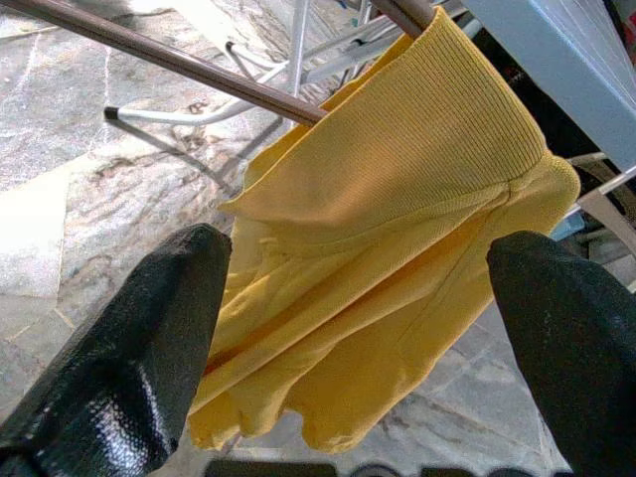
[INFO] distance camera to the yellow garment located at <397, 249>: 15 centimetres
[INFO] the spot at <121, 238> distance from lens: 81 centimetres
[INFO] the spot at <181, 122> distance from lens: 91 centimetres
[INFO] estimated depth of the spot at <273, 391>: 19 centimetres
[INFO] depth reading for the spot at <220, 110>: 88 centimetres
[INFO] deeper of the spot at <196, 367> and the spot at <463, 69>: The spot at <463, 69>
